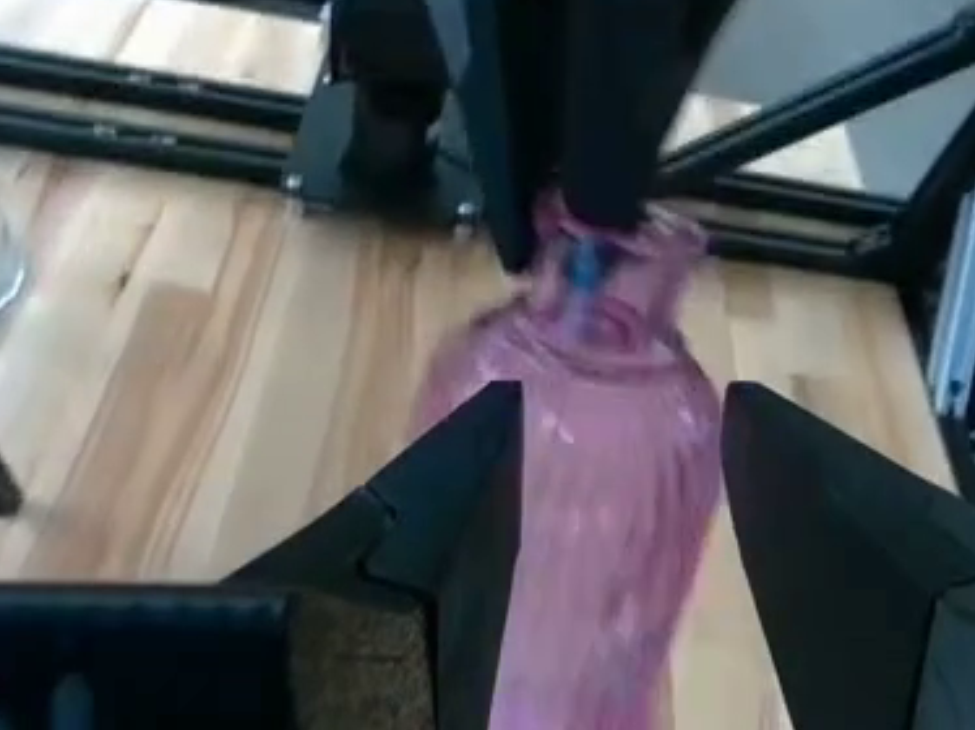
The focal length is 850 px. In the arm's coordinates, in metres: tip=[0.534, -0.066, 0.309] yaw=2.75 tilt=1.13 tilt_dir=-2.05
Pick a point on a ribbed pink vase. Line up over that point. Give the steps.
Ribbed pink vase: at (619, 392)
Where the gripper would land: (563, 590)
Error right in the picture ≈ 0.004 m
Error up in the picture ≈ 0.023 m
Picture right, in the arm's axes = (cos(yaw), sin(yaw)) = (cos(2.75), sin(2.75)) = (-0.924, 0.382)
Picture up, in the arm's axes = (-sin(yaw), cos(yaw)) = (-0.382, -0.924)
Move = error right × picture right + error up × picture up = 0.004 × (-0.924, 0.382) + 0.023 × (-0.382, -0.924) = (-0.012, -0.020) m
New position = tip + move = (0.534, -0.066) + (-0.012, -0.020) = (0.522, -0.086) m
Distance to move = √((-0.012)² + (-0.020)²) = 0.023 m
Lined up to begin with (within 0.02 m)? 0.023 ≥ 0.02, so no
